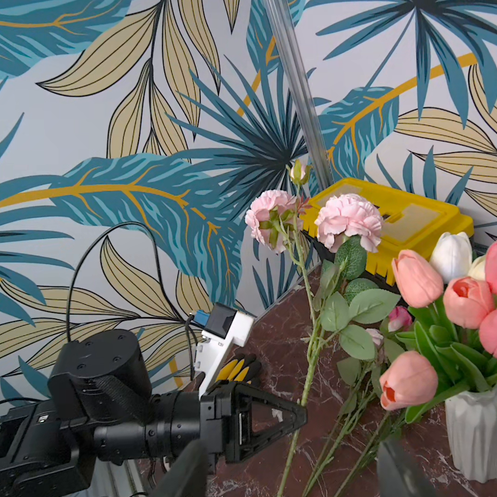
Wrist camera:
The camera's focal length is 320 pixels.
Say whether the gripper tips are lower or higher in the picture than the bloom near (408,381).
lower
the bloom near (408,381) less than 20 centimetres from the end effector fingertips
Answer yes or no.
yes
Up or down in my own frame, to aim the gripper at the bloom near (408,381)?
down
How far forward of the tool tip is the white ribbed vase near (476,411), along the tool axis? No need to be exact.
approx. 17 centimetres
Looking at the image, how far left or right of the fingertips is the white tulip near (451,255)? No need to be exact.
right 13 centimetres
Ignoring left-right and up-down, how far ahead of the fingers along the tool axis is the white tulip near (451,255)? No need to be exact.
approx. 18 centimetres
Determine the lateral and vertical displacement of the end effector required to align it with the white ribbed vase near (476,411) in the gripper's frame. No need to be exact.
right 19 centimetres, down 17 centimetres
